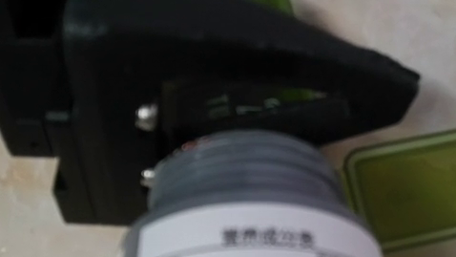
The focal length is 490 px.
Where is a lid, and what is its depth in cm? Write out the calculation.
Pixel: (428, 188)
Endpoints: (417, 137), (439, 240)
Apparent size = sqrt((439 - 417)^2 + (240 - 137)^2) = 105 px
Real size: about 2.7 cm
Distance = focal length * real size / apparent size = 490 * 2.7 / 105 = 12.6 cm
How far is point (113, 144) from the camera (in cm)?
9.2
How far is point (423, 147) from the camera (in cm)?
12.3
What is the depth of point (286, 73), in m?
0.093
